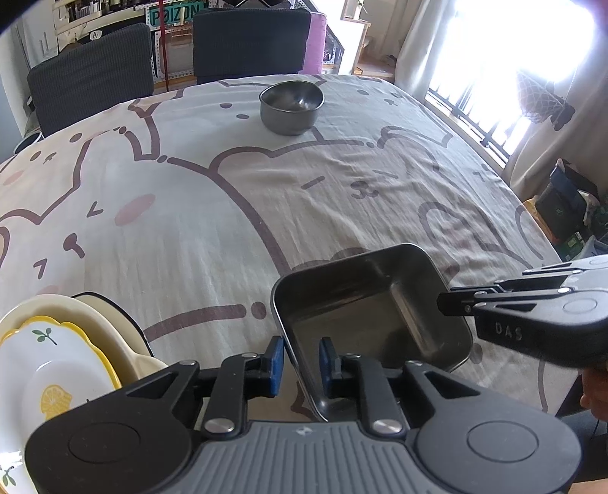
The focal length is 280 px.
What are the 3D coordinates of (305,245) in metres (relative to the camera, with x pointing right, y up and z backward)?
(0.002, 0.031, -0.269)

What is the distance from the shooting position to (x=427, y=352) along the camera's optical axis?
0.215 m

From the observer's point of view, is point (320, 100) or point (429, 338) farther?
point (320, 100)

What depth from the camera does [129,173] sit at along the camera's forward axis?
0.283 m

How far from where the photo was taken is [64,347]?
0.139 meters

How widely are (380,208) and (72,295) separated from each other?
13.32 inches

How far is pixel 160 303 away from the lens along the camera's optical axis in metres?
0.218

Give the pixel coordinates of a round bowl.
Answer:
[291,106]

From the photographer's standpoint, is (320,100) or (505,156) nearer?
(320,100)

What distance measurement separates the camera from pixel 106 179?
274 millimetres

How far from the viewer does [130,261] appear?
231 millimetres

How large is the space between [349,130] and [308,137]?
7.4 centimetres

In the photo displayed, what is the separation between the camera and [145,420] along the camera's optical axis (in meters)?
0.056

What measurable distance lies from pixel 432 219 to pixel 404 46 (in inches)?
105.69

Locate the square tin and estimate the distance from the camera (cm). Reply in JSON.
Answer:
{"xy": [365, 304], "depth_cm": 23.5}

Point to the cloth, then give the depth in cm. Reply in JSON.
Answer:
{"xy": [228, 213], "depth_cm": 27.4}

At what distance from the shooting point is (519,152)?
1569 mm

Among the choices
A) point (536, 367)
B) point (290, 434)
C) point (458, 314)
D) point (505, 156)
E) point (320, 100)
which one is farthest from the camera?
point (505, 156)

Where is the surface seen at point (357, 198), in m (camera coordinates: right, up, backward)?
(0.062, 0.091, -0.312)

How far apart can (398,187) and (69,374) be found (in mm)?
391
